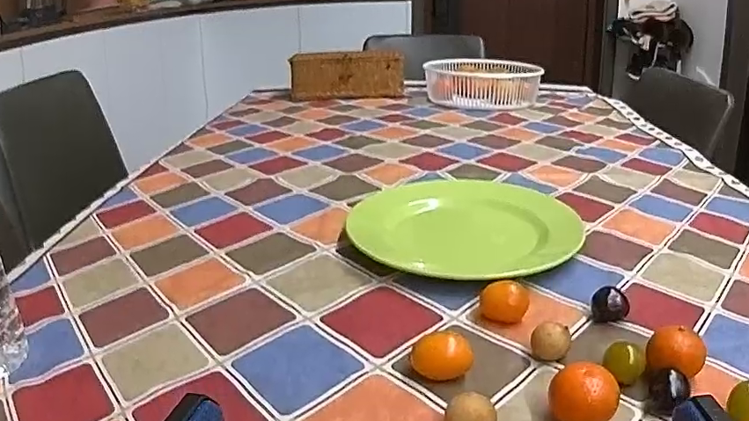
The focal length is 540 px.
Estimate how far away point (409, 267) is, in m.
0.419
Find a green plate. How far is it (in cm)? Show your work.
Position in the image: (451, 228)
Edge pixels: (346, 230), (583, 230)
Apparent size = 583 - 346 = 237 px
Physical size ~ 21.7 cm
Distance = focal length * physical size / apparent size = 540 * 21.7 / 237 = 49.4 cm
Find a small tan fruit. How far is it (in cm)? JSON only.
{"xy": [471, 415], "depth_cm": 27.4}
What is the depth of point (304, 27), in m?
2.036
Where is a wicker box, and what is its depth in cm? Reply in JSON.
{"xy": [319, 74], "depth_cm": 113.0}
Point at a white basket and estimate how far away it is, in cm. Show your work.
Position in the image: (451, 82)
Edge pixels: (426, 83), (539, 83)
Apparent size = 539 - 426 = 113 px
Physical size ~ 23.7 cm
Distance = focal length * physical size / apparent size = 540 * 23.7 / 113 = 113.3 cm
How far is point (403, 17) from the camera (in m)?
2.080
